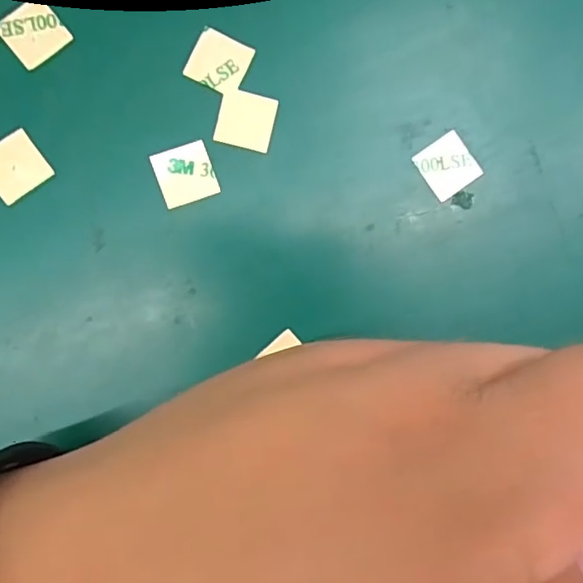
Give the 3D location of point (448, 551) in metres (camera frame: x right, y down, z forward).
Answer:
(0.020, 0.033, 0.072)

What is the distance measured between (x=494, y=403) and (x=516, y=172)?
0.098m

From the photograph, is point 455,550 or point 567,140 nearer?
point 455,550

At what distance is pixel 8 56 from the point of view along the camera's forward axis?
0.502ft

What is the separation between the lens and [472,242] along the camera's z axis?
0.162 m

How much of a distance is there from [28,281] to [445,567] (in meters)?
0.126

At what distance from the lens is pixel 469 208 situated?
0.162 meters

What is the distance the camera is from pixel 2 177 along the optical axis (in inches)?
5.94

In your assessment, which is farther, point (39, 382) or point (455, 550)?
point (39, 382)

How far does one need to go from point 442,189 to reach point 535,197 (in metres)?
0.028

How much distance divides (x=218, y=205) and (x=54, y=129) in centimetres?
4.8

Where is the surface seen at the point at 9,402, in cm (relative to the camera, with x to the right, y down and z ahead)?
(-7.5, 2.9, 15.0)

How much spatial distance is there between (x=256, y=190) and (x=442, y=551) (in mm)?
110

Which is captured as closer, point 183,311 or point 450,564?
point 450,564

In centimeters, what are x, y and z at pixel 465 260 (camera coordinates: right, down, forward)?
(5.0, -0.9, 16.2)

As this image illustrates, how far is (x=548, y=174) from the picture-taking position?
0.536ft

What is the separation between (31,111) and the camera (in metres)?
0.152

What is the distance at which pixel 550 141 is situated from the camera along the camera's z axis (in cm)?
16.4

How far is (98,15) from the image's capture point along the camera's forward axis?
15.6 centimetres

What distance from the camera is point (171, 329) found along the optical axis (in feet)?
0.501
